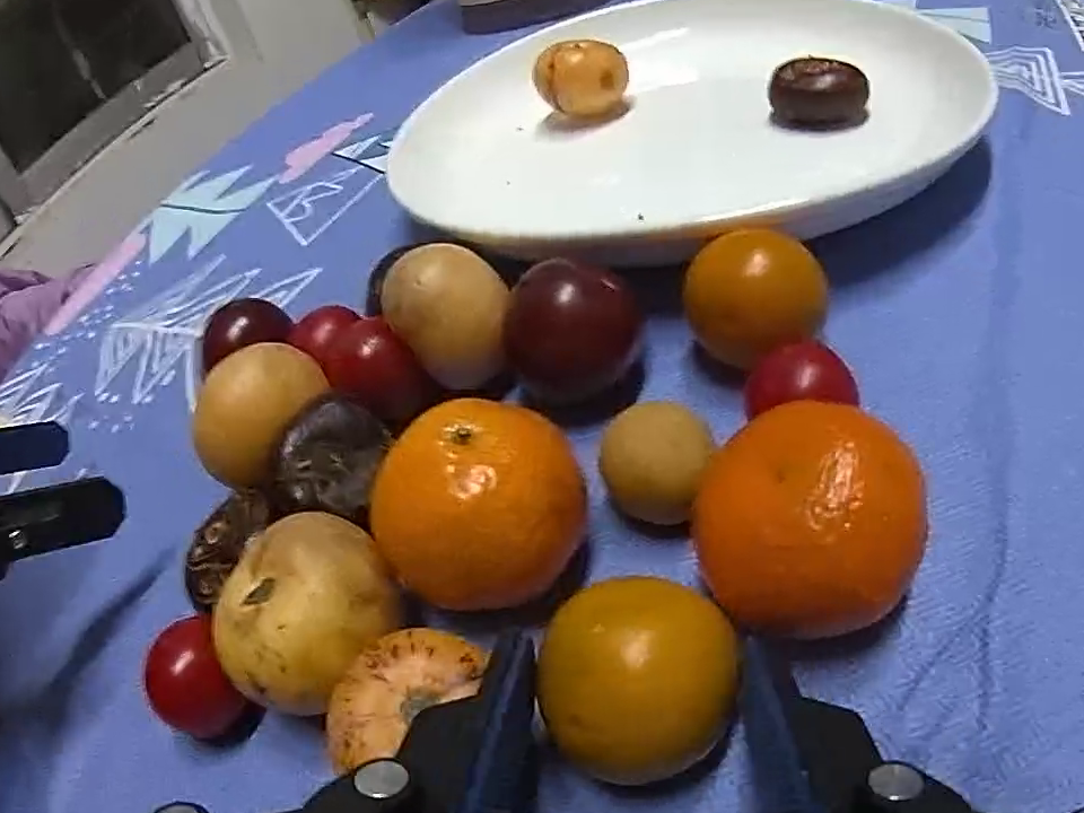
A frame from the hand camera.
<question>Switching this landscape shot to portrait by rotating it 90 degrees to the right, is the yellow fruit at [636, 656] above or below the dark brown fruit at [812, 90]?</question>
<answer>above</answer>
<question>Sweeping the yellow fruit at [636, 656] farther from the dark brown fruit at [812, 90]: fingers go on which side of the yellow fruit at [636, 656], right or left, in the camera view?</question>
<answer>right</answer>
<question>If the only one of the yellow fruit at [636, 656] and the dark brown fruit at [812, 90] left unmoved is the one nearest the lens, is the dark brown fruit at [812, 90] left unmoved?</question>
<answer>no</answer>
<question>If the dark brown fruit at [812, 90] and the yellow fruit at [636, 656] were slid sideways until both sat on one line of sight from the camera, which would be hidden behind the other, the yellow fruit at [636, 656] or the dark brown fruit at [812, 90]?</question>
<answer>the dark brown fruit</answer>
